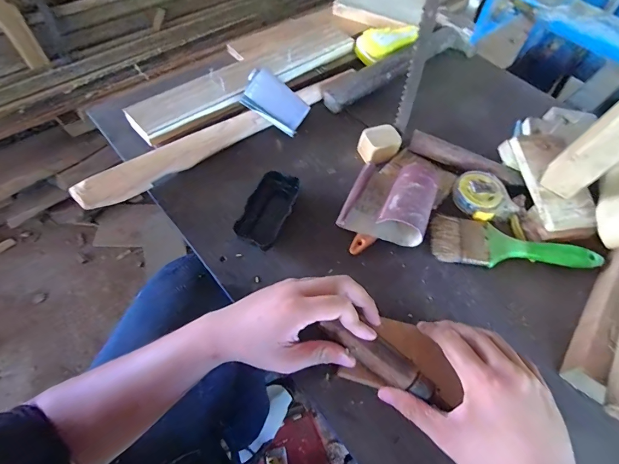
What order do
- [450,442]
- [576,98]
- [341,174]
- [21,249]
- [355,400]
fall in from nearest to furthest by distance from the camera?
[450,442] < [355,400] < [341,174] < [576,98] < [21,249]

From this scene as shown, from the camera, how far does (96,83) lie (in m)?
1.225

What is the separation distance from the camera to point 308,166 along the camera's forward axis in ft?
1.658

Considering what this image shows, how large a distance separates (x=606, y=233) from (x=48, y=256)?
1467mm

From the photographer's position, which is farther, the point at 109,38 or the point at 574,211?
the point at 109,38

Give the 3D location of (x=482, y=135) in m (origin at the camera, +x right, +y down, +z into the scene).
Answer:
(0.301, -0.167, 0.615)

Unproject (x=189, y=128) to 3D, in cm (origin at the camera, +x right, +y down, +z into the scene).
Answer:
(-17.2, -14.8, 50.6)

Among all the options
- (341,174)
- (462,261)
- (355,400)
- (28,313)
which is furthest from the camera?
(28,313)

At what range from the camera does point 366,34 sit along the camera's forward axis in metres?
0.604

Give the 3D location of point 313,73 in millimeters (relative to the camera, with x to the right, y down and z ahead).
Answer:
(8, -273, 608)

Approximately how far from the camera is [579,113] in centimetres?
53.9

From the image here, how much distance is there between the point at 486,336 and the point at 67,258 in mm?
1312

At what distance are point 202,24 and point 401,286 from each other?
54.28 inches

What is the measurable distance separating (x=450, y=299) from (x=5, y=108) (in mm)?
1420

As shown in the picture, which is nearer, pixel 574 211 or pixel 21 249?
pixel 574 211

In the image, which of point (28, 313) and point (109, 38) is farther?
point (109, 38)

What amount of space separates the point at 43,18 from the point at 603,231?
5.396 feet

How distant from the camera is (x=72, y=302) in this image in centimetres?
114.8

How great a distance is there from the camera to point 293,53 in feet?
1.908

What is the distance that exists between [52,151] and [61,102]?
216 mm

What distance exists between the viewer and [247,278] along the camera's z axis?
0.409m

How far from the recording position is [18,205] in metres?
1.217

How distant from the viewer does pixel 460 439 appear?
10.86 inches
